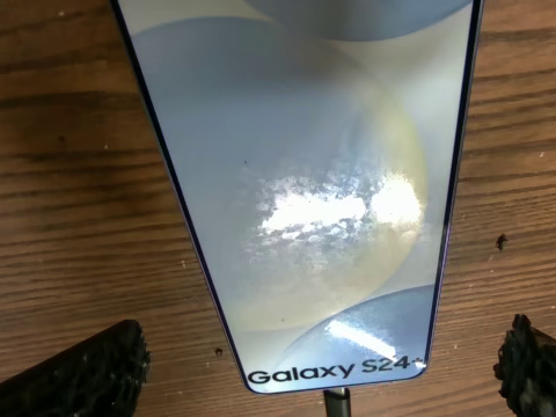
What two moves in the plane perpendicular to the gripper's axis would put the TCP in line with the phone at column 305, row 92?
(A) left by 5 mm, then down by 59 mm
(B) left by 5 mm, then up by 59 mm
B

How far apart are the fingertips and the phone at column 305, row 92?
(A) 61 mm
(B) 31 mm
A

